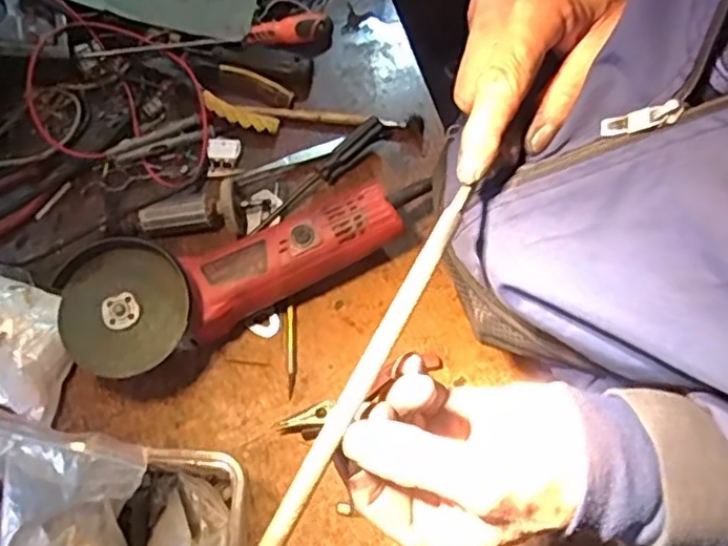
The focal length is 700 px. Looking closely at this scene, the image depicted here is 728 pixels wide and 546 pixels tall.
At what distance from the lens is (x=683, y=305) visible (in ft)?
0.955

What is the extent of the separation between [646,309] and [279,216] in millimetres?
400

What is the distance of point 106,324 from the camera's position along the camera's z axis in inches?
20.61

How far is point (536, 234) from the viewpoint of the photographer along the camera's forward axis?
33.1 centimetres

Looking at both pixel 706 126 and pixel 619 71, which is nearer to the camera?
pixel 706 126

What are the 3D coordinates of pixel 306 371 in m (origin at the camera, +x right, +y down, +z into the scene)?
(-0.050, 0.085, 0.599)

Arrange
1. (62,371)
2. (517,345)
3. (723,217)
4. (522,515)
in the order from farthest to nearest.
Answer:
(62,371) > (517,345) > (522,515) > (723,217)

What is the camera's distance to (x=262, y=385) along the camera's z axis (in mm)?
593

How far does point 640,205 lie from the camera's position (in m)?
0.302

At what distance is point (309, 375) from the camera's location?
59.9 centimetres

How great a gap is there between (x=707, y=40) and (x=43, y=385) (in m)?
0.517

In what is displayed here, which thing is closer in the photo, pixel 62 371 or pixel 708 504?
pixel 708 504

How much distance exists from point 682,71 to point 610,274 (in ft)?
0.294

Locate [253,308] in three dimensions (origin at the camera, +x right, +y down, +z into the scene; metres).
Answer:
(-0.092, 0.029, 0.578)

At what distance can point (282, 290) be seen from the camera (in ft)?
1.887

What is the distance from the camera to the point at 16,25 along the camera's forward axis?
24.66 inches

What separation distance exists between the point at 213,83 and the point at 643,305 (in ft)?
1.622

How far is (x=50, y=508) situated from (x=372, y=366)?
28.1cm

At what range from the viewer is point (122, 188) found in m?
0.646

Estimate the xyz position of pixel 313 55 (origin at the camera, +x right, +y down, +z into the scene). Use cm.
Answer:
(-5.0, -21.7, 69.2)

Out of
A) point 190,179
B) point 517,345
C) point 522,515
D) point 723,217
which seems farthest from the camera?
point 190,179

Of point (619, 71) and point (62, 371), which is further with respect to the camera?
point (62, 371)

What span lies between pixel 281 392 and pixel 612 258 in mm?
353
